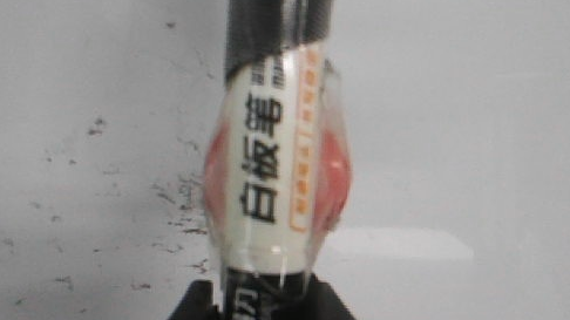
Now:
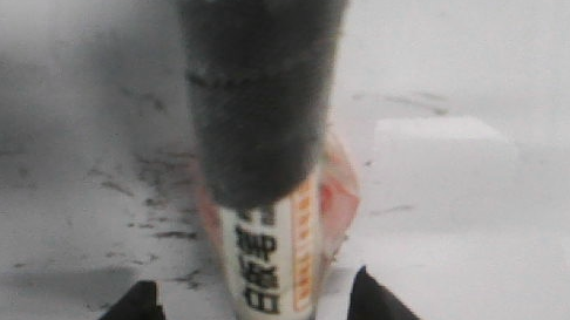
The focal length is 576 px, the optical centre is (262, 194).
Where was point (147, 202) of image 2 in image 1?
[182, 206]
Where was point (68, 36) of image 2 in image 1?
[155, 107]
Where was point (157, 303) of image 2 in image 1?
on the gripper
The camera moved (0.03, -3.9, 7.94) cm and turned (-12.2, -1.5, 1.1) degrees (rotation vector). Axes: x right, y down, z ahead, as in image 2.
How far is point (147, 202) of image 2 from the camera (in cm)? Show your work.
In image 1: (182, 206)
Lens distortion: small
With the camera's turn undone = (182, 206) rotated by (12.2, 1.5, -1.1) degrees = (195, 84)
Parallax in y = 84 - 202 = -118 px
Pixels from centre = 84 - 194 = -110 px
Depth = (focal length × move down - pixels from centre × move ahead) / parallax = (576 × (-3.9) - (-110) × 7.94) / (-118) = (-2246.4 - (-873.4)) / (-118) = -1373 / (-118) = 11.6 cm
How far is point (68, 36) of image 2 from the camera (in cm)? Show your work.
In image 1: (155, 107)
Lens distortion: small
With the camera's turn undone = (155, 107) rotated by (12.2, 1.5, -1.1) degrees = (162, -22)
Parallax in x = 162 - 68 = 94 px
Pixels from centre = 162 - 262 = -100 px
Depth = (focal length × move right - pixels from centre × move ahead) / parallax = (576 × 0.03 - (-100) × 7.94) / 94 = (17.28 - (-794)) / 94 = 811.28 / 94 = 8.6 cm
